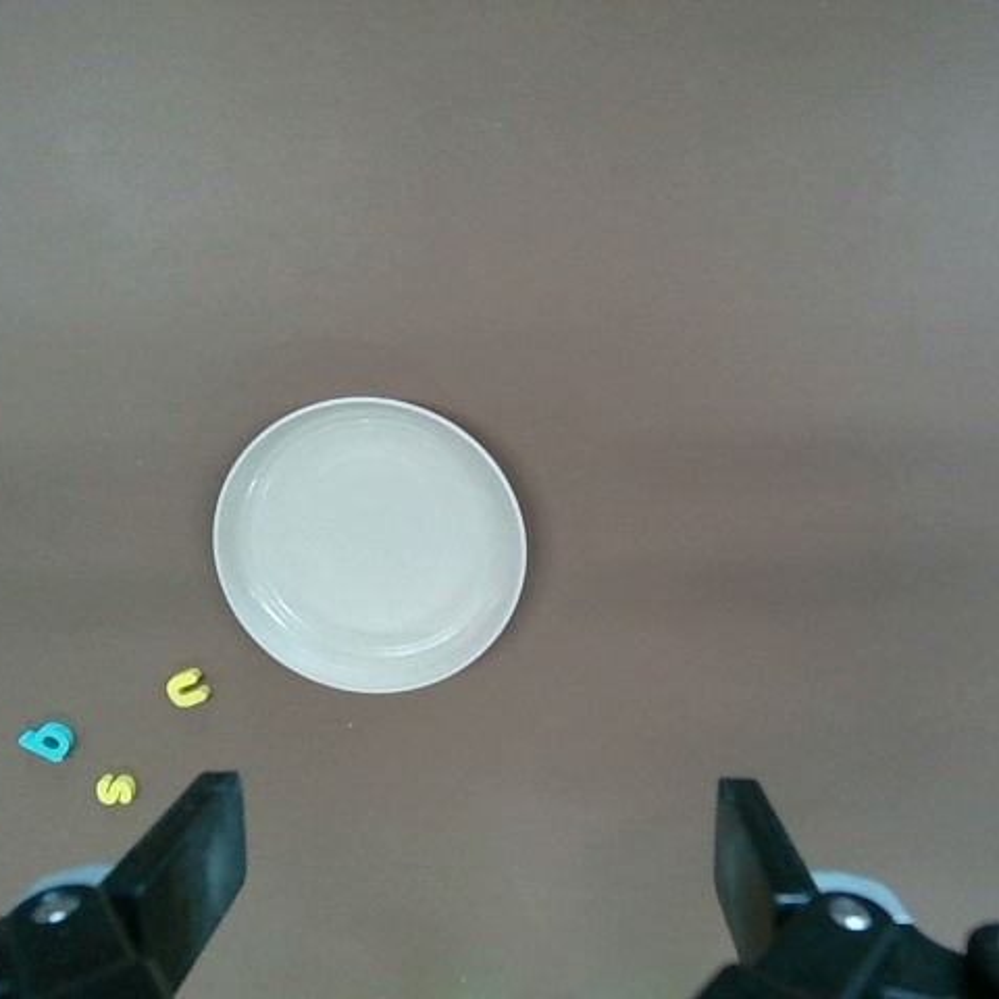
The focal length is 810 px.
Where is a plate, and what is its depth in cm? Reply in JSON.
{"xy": [371, 531], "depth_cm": 52.9}
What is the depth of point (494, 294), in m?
0.496
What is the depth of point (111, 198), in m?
0.476
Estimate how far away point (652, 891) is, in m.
0.612
